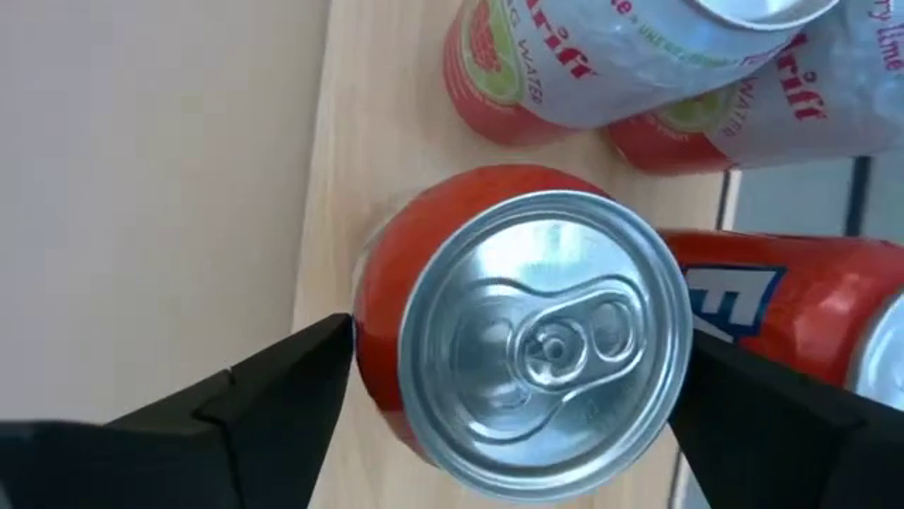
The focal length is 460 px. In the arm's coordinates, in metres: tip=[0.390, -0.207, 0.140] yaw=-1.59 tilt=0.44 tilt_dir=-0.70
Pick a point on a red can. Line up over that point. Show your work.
Red can: at (544, 340)
Spot straight below the gripper: (501, 334)
Gap right in the image ~ -0.005 m (as if seen from straight overhead; perspective puts the point's pixel right of the landing spot)
Gap up in the image ~ 0.006 m
Image right, in the arm's axes = (cos(yaw), sin(yaw)) = (cos(-1.59), sin(-1.59)) = (-0.019, -1.000)
Image up, in the arm's axes = (-sin(yaw), cos(yaw)) = (1.000, -0.019)
Move = gap right * image right + gap up * image up = -0.005 * (-0.019, -1.000) + 0.006 * (1.000, -0.019) = (0.006, 0.005) m
Target = tip + move = (0.390, -0.207) + (0.006, 0.005) = (0.396, -0.202) m
Length of the move = sqrt(0.006**2 + 0.005**2) = 0.008 m
Already lined up (within 0.02 m)? 0.008 < 0.02, so yes
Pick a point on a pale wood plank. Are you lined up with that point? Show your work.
Pale wood plank: at (339, 142)
Spot straight below the gripper: (501, 334)
Gap right in the image ~ -0.035 m
Gap up in the image ~ 0.063 m
Image right, in the arm's axes = (cos(yaw), sin(yaw)) = (cos(-1.59), sin(-1.59)) = (-0.019, -1.000)
Image up, in the arm's axes = (-sin(yaw), cos(yaw)) = (1.000, -0.019)
Move = gap right * image right + gap up * image up = -0.035 * (-0.019, -1.000) + 0.063 * (1.000, -0.019) = (0.064, 0.034) m
Target = tip + move = (0.390, -0.207) + (0.064, 0.034) = (0.454, -0.173) m
Length of the move = sqrt(0.064**2 + 0.034**2) = 0.072 m
Lined up (within 0.02 m)? 0.072 >= 0.02, so no
